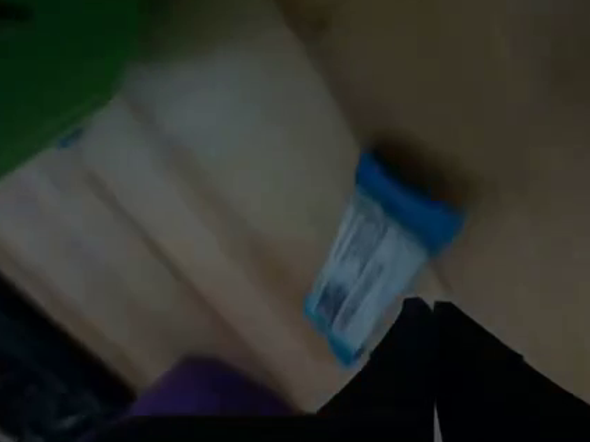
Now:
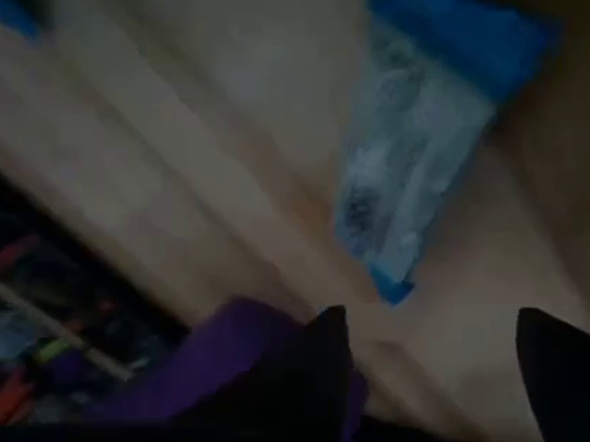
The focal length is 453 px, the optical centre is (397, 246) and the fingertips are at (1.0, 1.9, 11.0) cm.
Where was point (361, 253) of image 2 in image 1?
[326, 328]
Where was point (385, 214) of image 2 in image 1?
[351, 305]
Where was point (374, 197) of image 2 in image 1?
[344, 292]
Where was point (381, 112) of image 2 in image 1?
[357, 241]
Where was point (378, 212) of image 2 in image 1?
[346, 303]
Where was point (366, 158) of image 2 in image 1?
[343, 264]
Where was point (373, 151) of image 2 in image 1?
[349, 261]
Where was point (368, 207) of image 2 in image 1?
[339, 297]
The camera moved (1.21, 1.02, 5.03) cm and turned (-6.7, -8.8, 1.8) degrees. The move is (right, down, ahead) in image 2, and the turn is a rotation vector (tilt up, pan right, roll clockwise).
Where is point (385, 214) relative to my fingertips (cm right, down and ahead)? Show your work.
Match in image 1: (351, 305)
Lens distortion: small
Corrected for the turn = (351, 305) rotated by (6.7, 8.8, -1.8) degrees = (422, 252)
Shift in y = 252 - 214 = 38 px
Pixels from centre = 252 - 246 = 6 px
Depth = (focal length * move down - pixels from centre * move ahead) / shift = (453 * 1.02 - 6 * 5.03) / 38 = (462.06 - 30.18) / 38 = 431.88 / 38 = 11.4 cm
Right of the camera = (x - centre x) * depth / focal length = (385 - 397) * 11.4 / 453 = -0.3 cm
Down from the camera = (y - centre y) * depth / focal length = (214 - 246) * 11.4 / 453 = -0.8 cm
Offset = (right, down, depth) - fingertips = (-0.3, -0.8, 11.4) - (1.0, 1.9, 11.0) = (-1.3, -2.7, 0.4) cm
Between the fingers? no
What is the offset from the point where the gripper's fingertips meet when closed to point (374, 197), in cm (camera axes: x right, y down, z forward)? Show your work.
Match in image 1: (344, 292)
Lens distortion: small
Corrected for the turn = (344, 292) rotated by (6.7, 8.8, -1.8) degrees = (415, 239)
Shift in y = 239 - 197 = 42 px
Pixels from centre = 239 - 246 = -7 px
Depth = (focal length * move down - pixels from centre * move ahead) / shift = (453 * 1.02 - (-7) * 5.03) / 42 = (462.06 - (-35.21)) / 42 = 497.27 / 42 = 11.8 cm
Right of the camera = (x - centre x) * depth / focal length = (374 - 397) * 11.8 / 453 = -0.6 cm
Down from the camera = (y - centre y) * depth / focal length = (197 - 246) * 11.8 / 453 = -1.3 cm
Offset = (right, down, depth) - fingertips = (-0.6, -1.3, 11.8) - (1.0, 1.9, 11.0) = (-1.6, -3.2, 0.8) cm
Between the fingers? no
